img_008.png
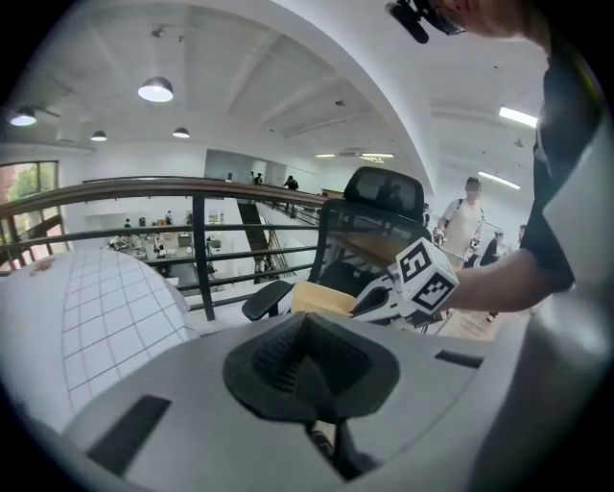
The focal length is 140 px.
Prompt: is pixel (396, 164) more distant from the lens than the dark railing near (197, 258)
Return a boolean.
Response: true

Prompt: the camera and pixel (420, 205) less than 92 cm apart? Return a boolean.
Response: true

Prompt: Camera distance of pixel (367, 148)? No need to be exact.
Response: roughly 481 cm

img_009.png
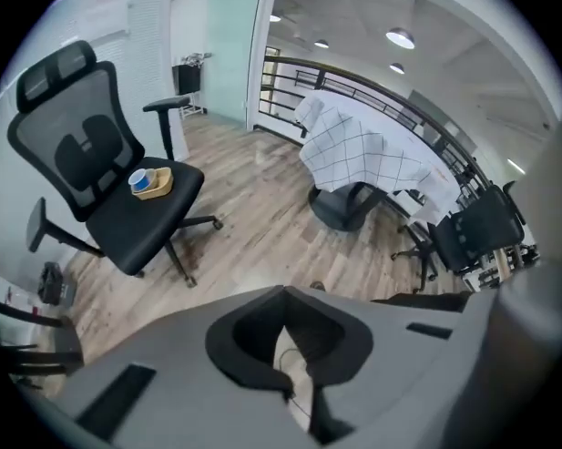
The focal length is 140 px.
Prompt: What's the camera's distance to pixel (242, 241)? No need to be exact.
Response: roughly 85 cm

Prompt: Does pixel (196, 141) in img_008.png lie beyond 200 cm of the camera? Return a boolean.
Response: true

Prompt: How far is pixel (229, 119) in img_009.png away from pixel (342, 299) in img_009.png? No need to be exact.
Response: roughly 240 cm

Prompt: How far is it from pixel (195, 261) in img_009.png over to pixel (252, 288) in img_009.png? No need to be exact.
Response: roughly 38 cm

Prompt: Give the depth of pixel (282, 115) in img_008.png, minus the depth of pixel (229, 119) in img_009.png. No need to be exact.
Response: 245 cm

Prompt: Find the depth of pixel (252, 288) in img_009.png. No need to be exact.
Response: roughly 72 cm

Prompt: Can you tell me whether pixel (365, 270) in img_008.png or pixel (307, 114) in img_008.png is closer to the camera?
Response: pixel (365, 270) in img_008.png

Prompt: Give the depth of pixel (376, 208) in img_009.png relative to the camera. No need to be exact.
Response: roughly 124 cm

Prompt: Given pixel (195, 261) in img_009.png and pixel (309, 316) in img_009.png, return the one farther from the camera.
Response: pixel (195, 261) in img_009.png

